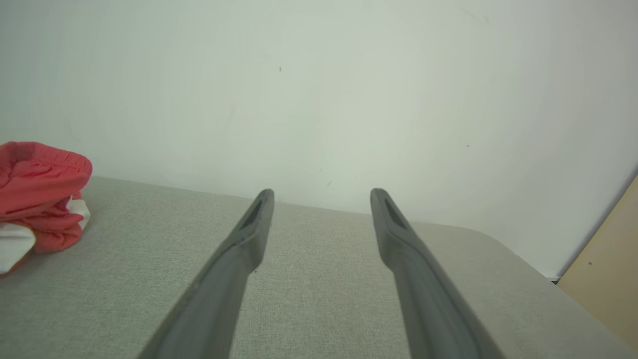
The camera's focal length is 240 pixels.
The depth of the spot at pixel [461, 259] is 47.1cm.
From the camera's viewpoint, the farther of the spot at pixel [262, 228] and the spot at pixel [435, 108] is the spot at pixel [435, 108].
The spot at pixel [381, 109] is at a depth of 61.1cm.
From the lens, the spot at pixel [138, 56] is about 46.9cm away.
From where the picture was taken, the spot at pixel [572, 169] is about 81.9cm away.
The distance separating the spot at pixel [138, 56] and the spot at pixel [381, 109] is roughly 54.6cm.
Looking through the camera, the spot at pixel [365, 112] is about 60.7cm away.
